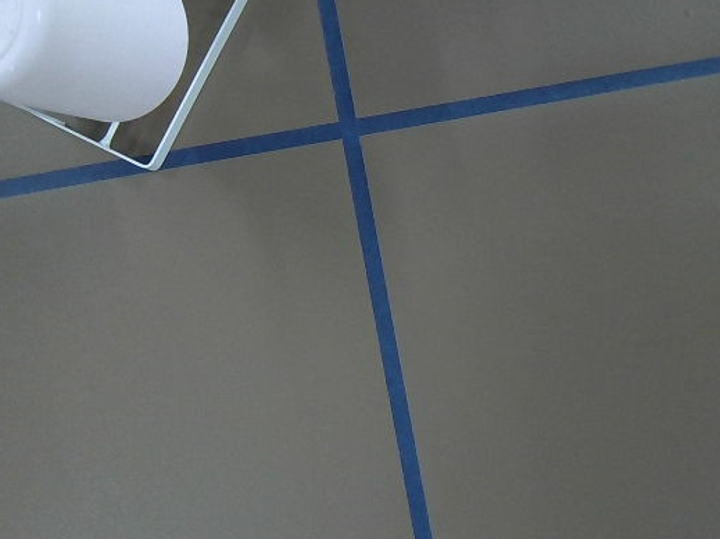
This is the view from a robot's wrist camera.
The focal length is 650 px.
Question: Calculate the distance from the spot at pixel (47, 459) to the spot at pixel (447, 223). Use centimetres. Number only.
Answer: 26.3

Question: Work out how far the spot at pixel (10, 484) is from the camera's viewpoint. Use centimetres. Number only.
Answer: 37.4

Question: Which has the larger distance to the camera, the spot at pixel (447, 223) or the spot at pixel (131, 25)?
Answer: spot at pixel (447, 223)

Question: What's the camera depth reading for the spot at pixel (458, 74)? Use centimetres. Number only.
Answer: 36.5

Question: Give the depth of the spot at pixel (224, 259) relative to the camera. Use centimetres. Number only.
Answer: 36.9

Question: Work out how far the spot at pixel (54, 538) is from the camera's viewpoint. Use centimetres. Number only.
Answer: 37.5

